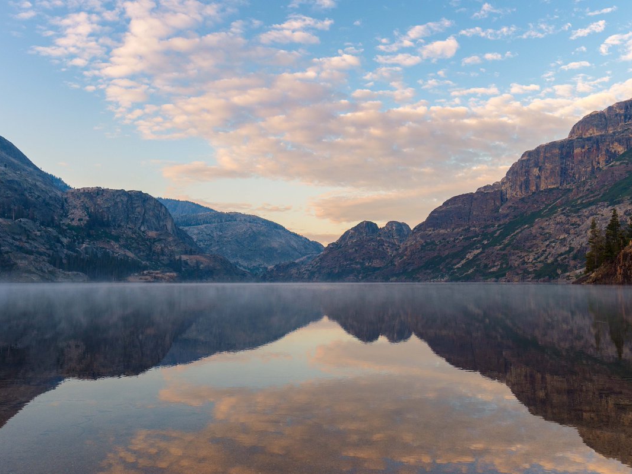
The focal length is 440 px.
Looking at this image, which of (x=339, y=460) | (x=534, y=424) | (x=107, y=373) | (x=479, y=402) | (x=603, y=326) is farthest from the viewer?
(x=603, y=326)

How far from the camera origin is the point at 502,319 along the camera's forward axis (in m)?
51.7

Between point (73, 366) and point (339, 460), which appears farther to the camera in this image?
point (73, 366)

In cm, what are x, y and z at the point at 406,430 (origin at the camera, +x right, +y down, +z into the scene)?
(313, 673, 1510)

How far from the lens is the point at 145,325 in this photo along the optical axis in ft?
161

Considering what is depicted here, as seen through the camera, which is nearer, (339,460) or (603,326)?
(339,460)

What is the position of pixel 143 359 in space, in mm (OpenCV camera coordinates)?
(-11698, 8323, 29982)

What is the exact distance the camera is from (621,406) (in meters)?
17.1

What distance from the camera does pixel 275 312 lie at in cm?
6984

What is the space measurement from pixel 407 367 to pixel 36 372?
71.2 ft

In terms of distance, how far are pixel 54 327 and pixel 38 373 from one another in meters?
24.1

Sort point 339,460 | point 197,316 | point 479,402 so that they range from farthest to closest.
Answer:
1. point 197,316
2. point 479,402
3. point 339,460

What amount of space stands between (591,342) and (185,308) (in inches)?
2390

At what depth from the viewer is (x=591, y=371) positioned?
76.9 ft

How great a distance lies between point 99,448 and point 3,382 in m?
13.3

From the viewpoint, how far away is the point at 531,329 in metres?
41.8

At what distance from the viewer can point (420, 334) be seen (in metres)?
41.4

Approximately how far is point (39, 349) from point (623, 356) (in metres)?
40.4

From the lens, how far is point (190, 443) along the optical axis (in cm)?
1410

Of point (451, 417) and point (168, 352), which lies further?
point (168, 352)

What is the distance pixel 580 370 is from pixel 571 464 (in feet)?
46.0

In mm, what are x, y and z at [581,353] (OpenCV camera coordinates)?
(17727, 7804, 28879)

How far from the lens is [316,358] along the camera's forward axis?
99.9 feet
